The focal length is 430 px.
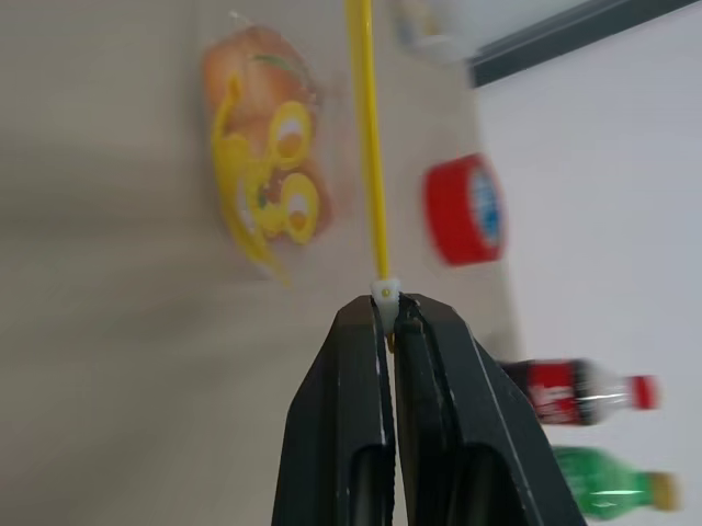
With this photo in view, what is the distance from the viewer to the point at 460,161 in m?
0.423

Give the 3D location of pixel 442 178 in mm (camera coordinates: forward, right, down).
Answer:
(420, 94, -83)

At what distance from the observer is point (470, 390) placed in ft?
0.206

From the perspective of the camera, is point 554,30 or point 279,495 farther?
point 554,30

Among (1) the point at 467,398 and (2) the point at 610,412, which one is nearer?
(1) the point at 467,398

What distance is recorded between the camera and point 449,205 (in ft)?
1.346

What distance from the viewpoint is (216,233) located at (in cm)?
20.4

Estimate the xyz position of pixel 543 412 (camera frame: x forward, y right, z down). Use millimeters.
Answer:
(384, 177, 134)

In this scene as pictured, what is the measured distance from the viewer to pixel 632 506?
0.366 m

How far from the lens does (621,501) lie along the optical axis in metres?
0.363

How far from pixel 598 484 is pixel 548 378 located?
95mm

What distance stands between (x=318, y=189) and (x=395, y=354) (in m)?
0.197

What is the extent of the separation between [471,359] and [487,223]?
0.383 m

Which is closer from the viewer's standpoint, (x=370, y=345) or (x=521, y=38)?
(x=370, y=345)

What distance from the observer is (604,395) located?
1.180 ft

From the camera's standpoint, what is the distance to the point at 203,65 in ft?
0.691
